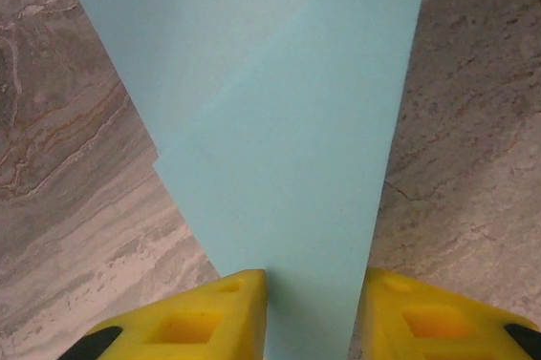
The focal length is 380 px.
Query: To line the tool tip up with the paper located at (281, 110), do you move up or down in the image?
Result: Up.
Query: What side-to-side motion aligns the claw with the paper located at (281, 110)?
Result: 0.7 centimetres to the left.
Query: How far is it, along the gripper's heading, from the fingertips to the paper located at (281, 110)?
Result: Approximately 1.4 centimetres.
